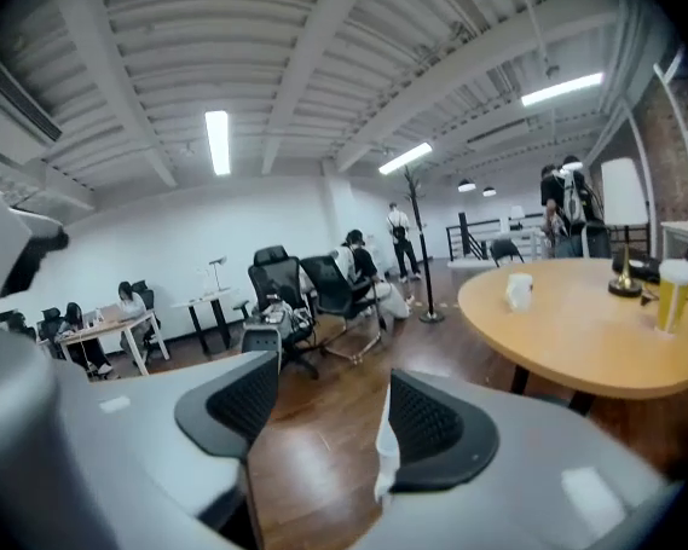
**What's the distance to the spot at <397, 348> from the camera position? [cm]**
155

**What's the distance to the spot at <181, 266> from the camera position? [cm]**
231

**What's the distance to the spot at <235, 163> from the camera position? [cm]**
259

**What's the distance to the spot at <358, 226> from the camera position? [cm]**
384

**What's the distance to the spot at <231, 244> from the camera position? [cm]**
273

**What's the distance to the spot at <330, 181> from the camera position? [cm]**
345

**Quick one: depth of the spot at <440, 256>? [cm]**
519

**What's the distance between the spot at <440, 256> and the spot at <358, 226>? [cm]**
298

